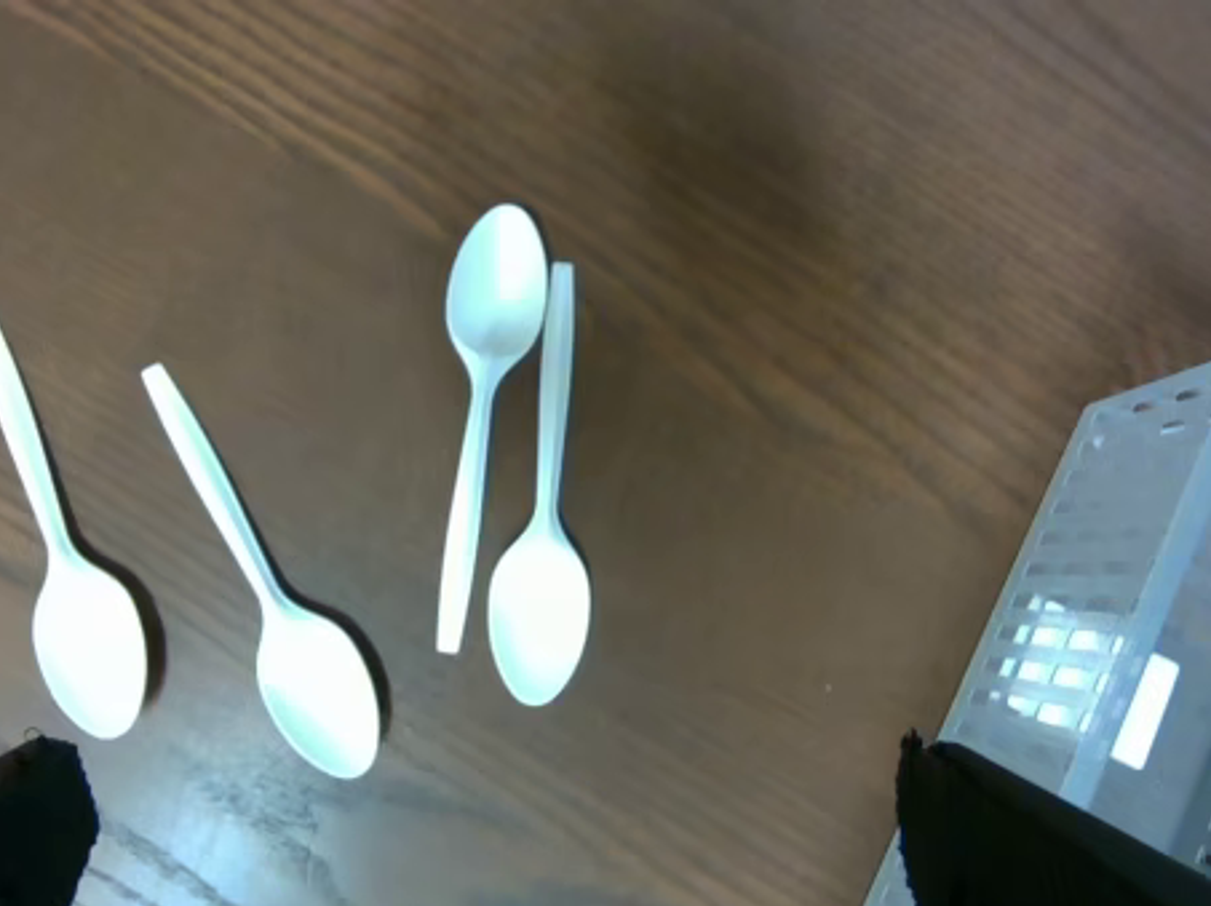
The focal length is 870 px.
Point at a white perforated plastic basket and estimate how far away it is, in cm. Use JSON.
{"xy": [1201, 637], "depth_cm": 34.5}
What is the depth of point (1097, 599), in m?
0.29
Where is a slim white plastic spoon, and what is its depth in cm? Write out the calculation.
Pixel: (498, 281)
Opposite edges: (441, 573), (514, 206)
Size in pixels = sqrt((514 - 441)**2 + (573 - 206)**2) = 374 px
Actual size ~ 14.1 cm
Distance from the camera = focal length * actual size / size in pixels = 870 * 14.1 / 374 = 32.8 cm
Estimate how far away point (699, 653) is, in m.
0.33
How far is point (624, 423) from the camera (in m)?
0.34
